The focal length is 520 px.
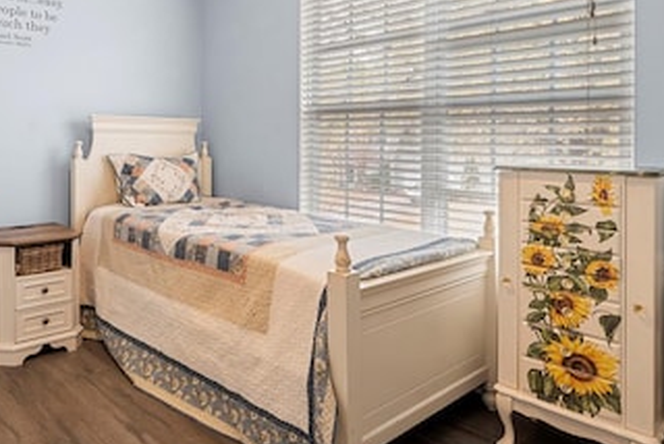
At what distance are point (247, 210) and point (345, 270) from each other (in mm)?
1557

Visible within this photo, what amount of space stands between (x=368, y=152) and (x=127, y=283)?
151 cm

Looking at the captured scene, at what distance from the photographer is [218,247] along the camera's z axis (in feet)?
6.89

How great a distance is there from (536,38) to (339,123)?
1.12m

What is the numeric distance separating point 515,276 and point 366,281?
2.15 ft

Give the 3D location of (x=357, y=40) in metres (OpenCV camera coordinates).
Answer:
(0.12, -1.05, 3.02)

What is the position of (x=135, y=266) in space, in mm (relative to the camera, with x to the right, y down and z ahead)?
(-1000, 228, 2524)

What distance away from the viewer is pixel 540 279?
6.90 ft

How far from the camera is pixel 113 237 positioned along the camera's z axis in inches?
107

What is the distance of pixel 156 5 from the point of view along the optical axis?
3.50 m

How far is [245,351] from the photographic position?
6.44ft

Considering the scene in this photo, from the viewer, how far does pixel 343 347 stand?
168cm

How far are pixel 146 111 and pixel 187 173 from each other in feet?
1.97

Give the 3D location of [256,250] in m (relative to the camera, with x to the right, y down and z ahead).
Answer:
(-0.31, 0.11, 2.04)

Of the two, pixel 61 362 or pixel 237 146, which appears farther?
pixel 237 146

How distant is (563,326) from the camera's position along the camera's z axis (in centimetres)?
208

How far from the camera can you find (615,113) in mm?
2347

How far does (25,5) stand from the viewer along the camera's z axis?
108 inches

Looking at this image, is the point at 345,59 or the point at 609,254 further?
the point at 345,59

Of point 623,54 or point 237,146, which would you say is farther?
point 237,146

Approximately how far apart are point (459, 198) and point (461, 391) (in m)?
0.88

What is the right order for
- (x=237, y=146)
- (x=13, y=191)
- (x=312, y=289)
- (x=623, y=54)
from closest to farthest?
1. (x=312, y=289)
2. (x=623, y=54)
3. (x=13, y=191)
4. (x=237, y=146)

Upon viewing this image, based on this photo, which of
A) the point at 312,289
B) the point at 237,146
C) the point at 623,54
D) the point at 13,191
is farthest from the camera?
the point at 237,146
